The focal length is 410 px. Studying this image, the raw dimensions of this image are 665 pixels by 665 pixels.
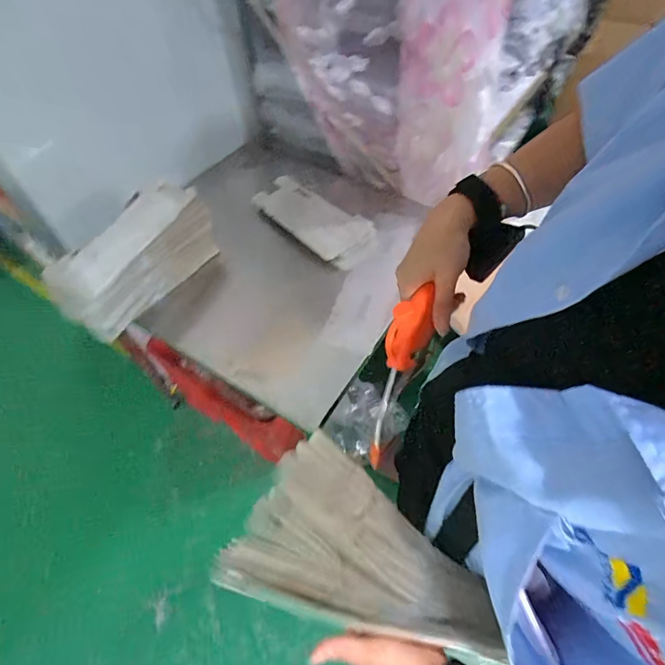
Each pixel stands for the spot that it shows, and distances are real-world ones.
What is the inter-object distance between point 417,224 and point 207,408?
787 mm

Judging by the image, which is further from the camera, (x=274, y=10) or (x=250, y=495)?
(x=250, y=495)

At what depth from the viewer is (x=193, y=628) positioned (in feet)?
3.70

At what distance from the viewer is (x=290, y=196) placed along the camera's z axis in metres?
1.01

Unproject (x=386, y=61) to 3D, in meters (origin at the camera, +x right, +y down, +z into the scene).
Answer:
(0.112, -0.556, 0.814)

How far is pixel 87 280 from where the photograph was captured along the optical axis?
2.587 feet

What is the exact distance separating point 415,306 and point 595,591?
246 millimetres

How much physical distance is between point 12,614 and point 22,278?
1.42 meters

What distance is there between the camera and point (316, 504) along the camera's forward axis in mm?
423

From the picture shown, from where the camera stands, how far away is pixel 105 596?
1140mm

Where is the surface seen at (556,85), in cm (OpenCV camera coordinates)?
(117.6, -129.6, 206.1)

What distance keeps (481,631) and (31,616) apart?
1298mm

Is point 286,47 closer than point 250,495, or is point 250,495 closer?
point 286,47

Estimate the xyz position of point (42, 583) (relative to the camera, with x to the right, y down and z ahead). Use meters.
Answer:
(-0.781, 0.677, 1.150)

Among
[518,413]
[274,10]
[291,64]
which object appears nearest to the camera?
[518,413]

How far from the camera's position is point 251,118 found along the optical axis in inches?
43.14

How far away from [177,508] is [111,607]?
0.27m

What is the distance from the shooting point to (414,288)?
40.6 cm

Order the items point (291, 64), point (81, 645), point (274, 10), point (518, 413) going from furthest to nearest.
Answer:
point (81, 645) > point (291, 64) > point (274, 10) > point (518, 413)

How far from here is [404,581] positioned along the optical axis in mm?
386

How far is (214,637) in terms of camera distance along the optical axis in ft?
3.65

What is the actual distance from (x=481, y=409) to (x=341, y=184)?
104.5 cm

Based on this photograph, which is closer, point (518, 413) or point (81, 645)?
point (518, 413)
